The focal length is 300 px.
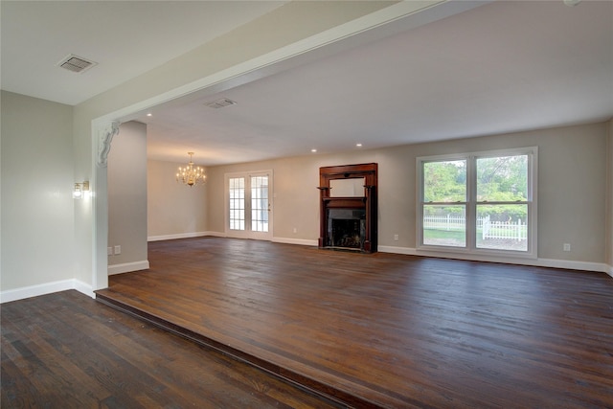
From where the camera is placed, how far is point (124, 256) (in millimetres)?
4844

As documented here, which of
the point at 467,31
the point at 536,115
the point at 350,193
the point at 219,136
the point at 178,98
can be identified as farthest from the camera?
the point at 350,193

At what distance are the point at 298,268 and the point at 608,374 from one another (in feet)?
12.8

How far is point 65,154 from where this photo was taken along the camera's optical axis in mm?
4164

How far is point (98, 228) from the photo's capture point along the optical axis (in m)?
3.81

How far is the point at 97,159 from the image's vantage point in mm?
3799

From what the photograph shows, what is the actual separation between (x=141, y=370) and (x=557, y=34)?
4.06 metres

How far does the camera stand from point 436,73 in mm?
2996

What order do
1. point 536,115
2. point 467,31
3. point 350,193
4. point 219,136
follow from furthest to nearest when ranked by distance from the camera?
point 350,193 → point 219,136 → point 536,115 → point 467,31

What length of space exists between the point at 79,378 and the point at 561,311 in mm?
4435

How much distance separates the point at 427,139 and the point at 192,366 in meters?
5.69

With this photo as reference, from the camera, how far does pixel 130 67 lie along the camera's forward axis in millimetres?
3041

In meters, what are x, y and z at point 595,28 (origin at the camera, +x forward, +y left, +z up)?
(2.24, -2.17, 1.32)

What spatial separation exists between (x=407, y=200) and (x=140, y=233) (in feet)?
17.7

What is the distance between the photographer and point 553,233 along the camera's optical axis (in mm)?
5277

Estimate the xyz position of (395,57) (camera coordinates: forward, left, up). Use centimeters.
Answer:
(269, -80, 132)

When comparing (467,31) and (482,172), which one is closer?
(467,31)

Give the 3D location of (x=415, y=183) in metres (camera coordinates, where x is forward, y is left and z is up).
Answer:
(6.65, -2.42, 0.47)

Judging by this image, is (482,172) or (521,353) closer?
(521,353)

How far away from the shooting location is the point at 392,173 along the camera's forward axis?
6.97 meters

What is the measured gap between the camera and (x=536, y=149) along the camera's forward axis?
17.6 ft

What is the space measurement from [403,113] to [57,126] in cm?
484

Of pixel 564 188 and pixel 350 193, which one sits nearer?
pixel 564 188
